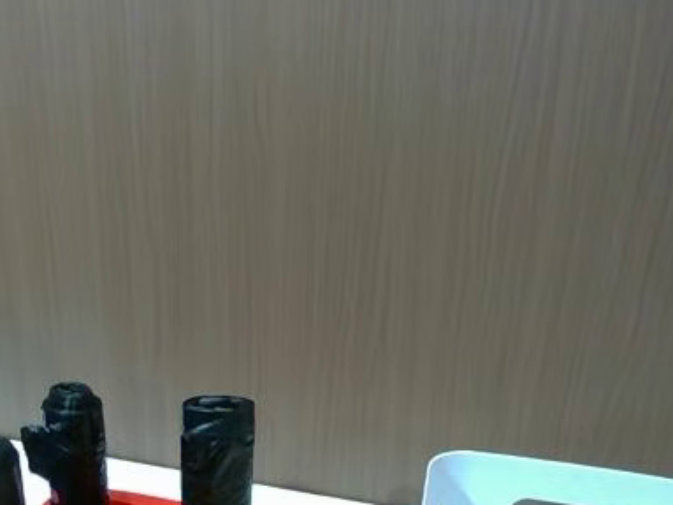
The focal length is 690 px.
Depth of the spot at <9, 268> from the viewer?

The spot at <9, 268> sits about 63.4 cm away.

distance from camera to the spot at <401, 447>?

Close to 59.8 cm.

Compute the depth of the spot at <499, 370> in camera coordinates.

Looks like 56.8 cm.

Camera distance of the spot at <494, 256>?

55.0 cm.

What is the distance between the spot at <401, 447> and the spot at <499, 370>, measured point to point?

It's about 10.9 cm.

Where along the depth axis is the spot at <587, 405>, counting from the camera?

About 55.9 cm.

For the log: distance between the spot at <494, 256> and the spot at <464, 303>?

Just about 4.4 cm.

